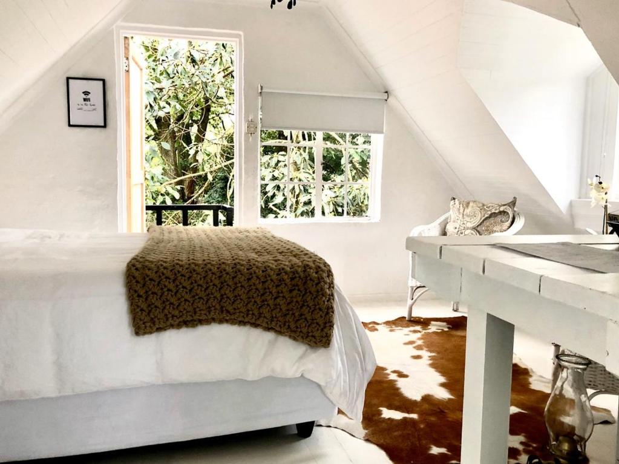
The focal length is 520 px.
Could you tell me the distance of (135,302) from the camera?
1.75m

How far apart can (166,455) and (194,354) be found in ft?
1.58

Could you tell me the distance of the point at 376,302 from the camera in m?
4.55

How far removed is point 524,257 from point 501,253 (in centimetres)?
6

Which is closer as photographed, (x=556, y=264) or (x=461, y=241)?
(x=556, y=264)

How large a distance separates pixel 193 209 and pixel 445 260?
325cm

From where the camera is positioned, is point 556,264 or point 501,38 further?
point 501,38

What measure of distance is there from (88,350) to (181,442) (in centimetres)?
63

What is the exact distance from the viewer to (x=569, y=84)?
141 inches

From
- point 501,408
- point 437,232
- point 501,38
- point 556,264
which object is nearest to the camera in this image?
point 556,264

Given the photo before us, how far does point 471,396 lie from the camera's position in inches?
51.8

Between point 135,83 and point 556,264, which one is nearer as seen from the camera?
point 556,264

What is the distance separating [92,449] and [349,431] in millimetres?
1014

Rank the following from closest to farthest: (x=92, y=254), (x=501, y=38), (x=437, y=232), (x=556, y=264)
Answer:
(x=556, y=264) → (x=92, y=254) → (x=501, y=38) → (x=437, y=232)

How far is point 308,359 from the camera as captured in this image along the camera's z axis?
1.91 metres

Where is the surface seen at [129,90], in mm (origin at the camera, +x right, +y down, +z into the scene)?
(-1458, -1144, 4204)

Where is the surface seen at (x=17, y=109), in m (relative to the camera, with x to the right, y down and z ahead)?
(-2.03, -0.85, 3.62)

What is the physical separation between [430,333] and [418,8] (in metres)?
2.13

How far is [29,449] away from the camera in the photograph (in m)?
1.75

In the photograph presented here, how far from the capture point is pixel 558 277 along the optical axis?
94 cm

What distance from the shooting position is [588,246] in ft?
4.49

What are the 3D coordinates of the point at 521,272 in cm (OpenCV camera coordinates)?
(41, 8, 101)

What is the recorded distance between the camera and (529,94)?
350 cm
